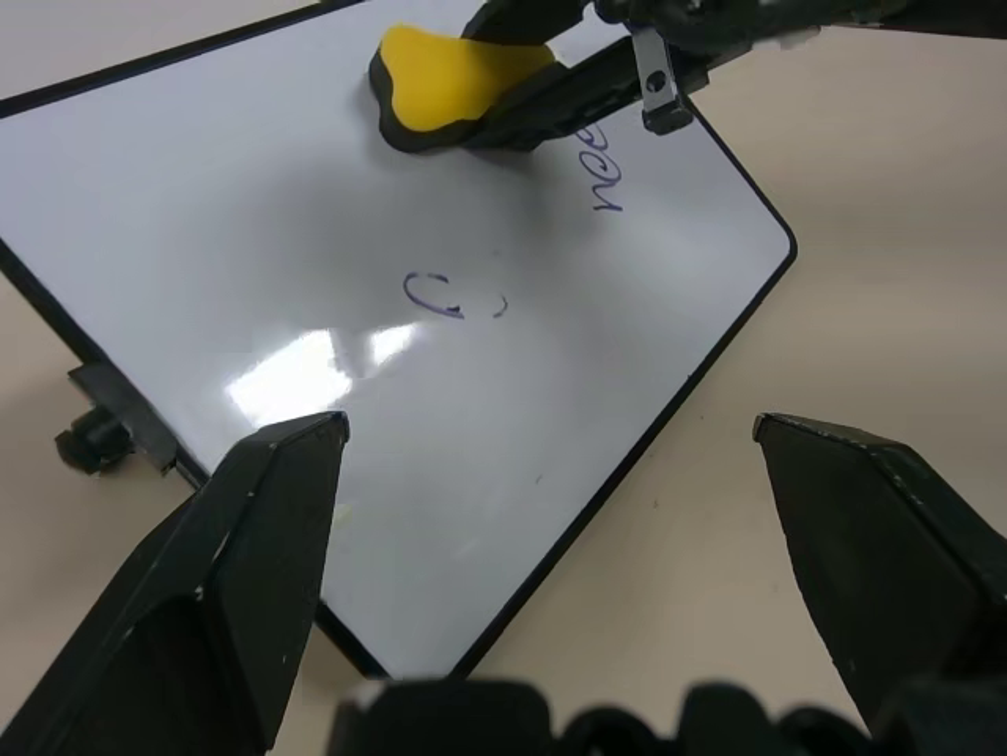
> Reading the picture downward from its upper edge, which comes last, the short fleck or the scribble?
The short fleck
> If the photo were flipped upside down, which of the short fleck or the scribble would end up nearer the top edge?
The short fleck
